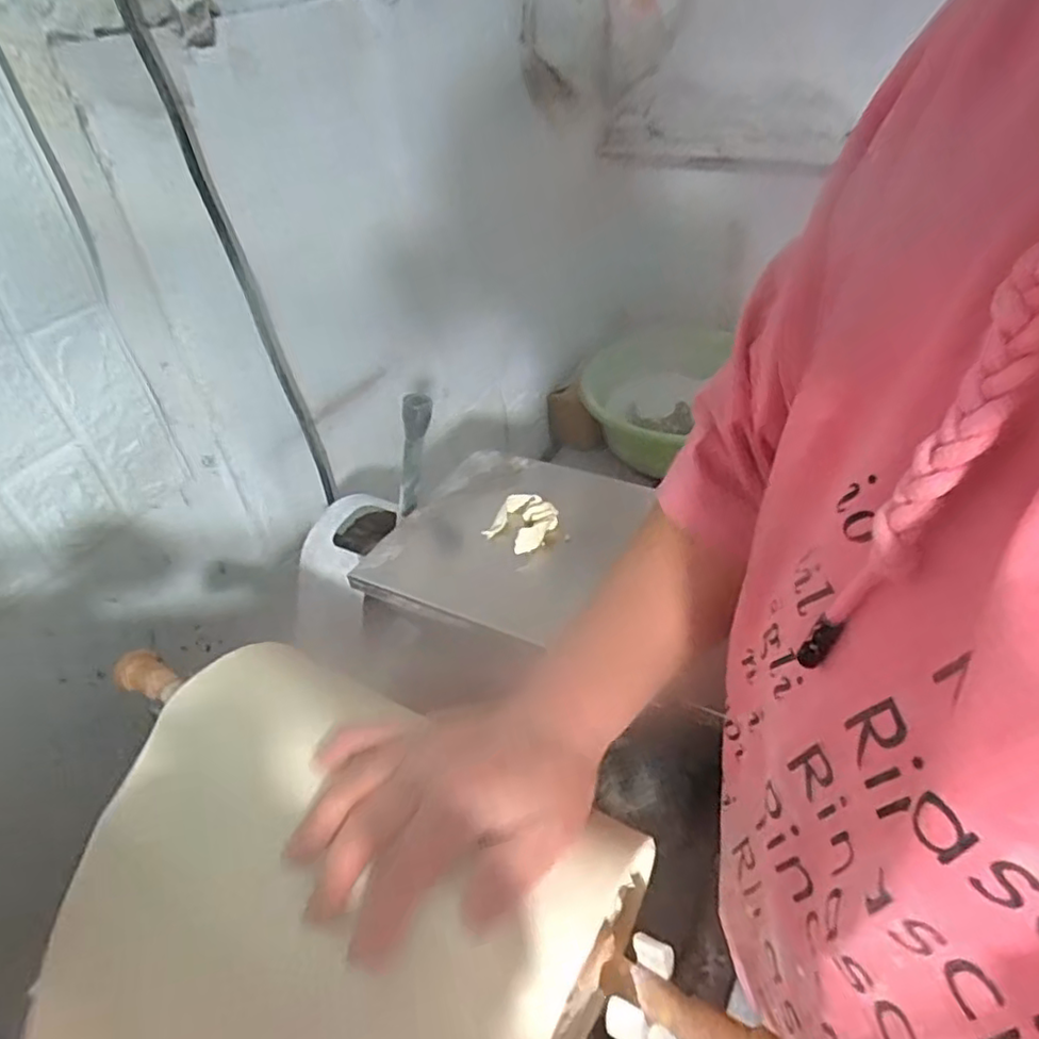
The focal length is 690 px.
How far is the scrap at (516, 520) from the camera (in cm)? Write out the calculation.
Opposite edges: (549, 501), (514, 554)
True span ≈ 5.2 cm
Span in the image = √((549 − 514)² + (554 − 501)²) = 64 px
Distance = focal length × true span ÷ span in the image = 690 × 5.2 ÷ 64 = 56.1 cm
